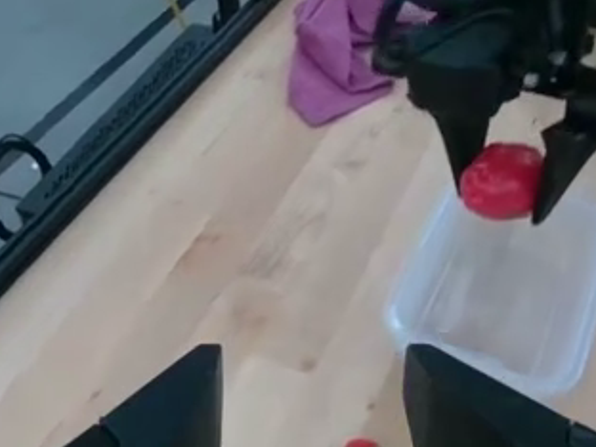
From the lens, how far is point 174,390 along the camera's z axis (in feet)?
0.271

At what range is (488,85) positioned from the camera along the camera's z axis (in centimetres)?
28.8

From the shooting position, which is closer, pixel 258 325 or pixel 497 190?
pixel 497 190

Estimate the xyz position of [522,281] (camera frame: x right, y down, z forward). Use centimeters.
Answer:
(16.7, 4.4, 47.0)

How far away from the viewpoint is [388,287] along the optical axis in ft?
1.540

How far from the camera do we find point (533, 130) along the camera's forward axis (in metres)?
0.595

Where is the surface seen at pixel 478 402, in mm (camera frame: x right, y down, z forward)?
(23, 23, 81)

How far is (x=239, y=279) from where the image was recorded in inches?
18.91

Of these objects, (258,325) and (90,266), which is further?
(90,266)

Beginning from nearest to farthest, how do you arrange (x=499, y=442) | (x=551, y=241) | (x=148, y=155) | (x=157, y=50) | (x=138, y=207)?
(x=499, y=442) < (x=551, y=241) < (x=138, y=207) < (x=148, y=155) < (x=157, y=50)

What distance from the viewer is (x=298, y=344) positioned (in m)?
0.436

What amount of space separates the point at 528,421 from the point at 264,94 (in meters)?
0.597

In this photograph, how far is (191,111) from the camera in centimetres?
63.2

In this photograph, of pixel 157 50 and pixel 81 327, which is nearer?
pixel 81 327

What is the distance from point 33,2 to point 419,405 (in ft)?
9.601

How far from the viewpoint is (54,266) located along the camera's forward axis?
0.494m

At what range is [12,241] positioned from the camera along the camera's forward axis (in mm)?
491

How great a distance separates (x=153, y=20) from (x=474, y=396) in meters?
2.604

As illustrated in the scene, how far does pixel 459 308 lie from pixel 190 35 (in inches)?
37.37

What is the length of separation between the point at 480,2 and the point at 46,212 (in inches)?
14.79

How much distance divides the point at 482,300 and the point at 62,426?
30.9 cm

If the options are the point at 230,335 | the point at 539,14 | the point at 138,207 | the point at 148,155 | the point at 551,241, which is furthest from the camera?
the point at 148,155

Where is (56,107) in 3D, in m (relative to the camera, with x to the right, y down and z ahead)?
(-0.830, -0.394, 2.103)
